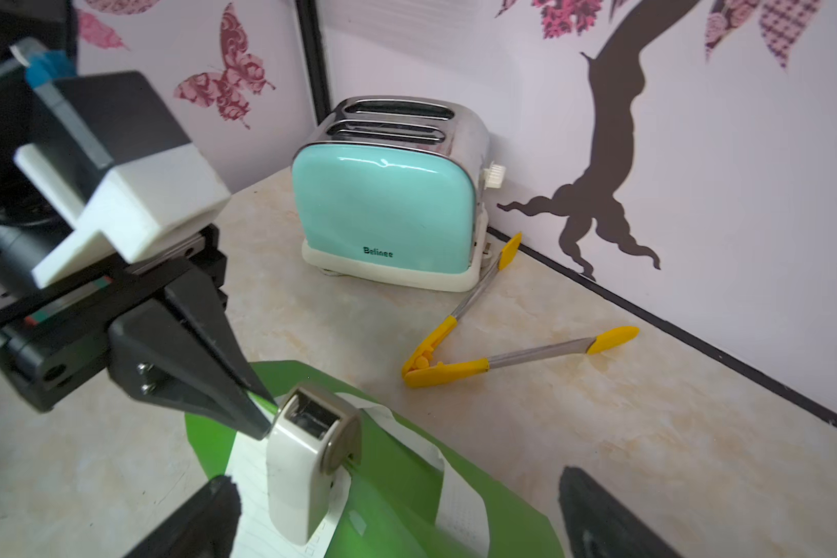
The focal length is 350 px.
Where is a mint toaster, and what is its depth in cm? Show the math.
Pixel: (391, 174)
Endpoints: (291, 167), (482, 205)
Span in pixels = √((482 − 291)² + (205 − 167)²) = 195 px
True span ≈ 24.5 cm
Distance = focal length × true span / span in pixels = 350 × 24.5 / 195 = 44.0 cm
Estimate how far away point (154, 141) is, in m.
0.109
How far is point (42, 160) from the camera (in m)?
0.111
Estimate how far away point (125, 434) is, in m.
0.402
